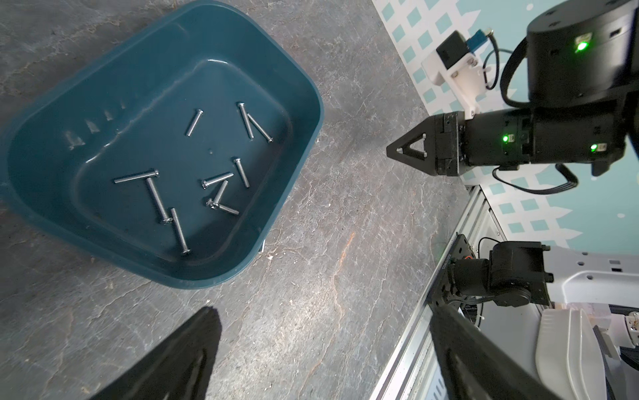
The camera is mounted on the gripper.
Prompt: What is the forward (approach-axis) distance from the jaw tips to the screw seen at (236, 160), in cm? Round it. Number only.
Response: 18

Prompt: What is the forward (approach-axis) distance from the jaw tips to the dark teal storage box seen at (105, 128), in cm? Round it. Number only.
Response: 13

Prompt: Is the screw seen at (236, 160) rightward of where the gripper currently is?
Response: no

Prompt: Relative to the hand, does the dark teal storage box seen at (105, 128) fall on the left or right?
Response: left

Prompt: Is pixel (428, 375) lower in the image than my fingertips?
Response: yes

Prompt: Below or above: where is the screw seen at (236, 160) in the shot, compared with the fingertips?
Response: above

